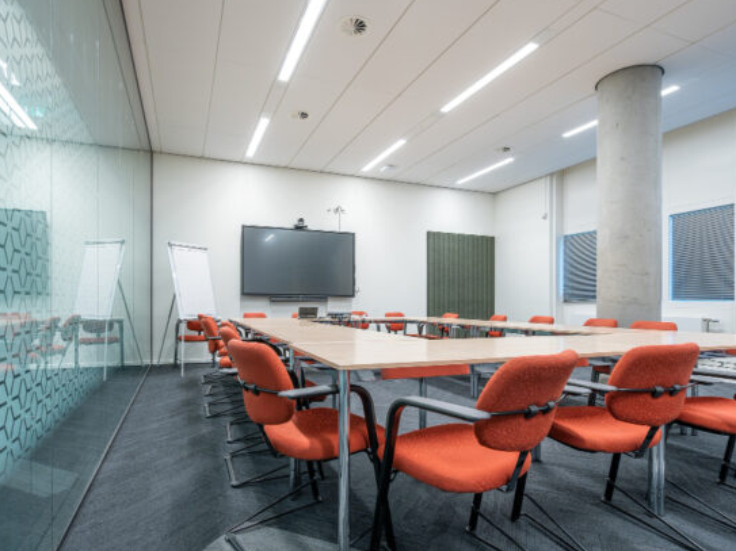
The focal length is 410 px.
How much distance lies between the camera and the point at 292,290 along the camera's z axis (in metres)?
7.17

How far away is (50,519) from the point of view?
150 centimetres

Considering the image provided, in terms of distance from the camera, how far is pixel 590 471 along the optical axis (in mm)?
2434

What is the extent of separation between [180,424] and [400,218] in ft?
19.1

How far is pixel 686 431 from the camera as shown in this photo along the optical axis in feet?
10.6

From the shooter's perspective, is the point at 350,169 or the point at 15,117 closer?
the point at 15,117

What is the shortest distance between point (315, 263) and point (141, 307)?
313cm

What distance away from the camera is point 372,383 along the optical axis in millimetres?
4860

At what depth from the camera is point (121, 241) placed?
3.14 meters

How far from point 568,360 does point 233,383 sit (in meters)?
4.27

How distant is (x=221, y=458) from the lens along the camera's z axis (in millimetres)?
2555

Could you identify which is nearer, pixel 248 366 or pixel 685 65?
pixel 248 366

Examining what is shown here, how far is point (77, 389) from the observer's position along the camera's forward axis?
6.35ft

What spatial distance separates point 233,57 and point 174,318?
407cm

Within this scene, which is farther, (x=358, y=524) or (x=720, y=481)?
(x=720, y=481)

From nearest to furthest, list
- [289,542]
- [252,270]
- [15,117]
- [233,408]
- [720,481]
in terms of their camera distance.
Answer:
[15,117], [289,542], [720,481], [233,408], [252,270]

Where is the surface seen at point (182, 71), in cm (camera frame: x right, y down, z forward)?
(-193, -212, 423)

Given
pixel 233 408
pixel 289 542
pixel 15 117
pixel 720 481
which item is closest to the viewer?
pixel 15 117

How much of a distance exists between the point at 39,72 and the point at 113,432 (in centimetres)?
240

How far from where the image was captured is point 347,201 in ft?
25.5

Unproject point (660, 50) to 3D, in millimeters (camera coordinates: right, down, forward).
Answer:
(2764, -2126, 3972)

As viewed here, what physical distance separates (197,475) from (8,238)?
66.0 inches

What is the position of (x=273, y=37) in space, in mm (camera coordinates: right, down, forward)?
(-859, -2153, 3704)
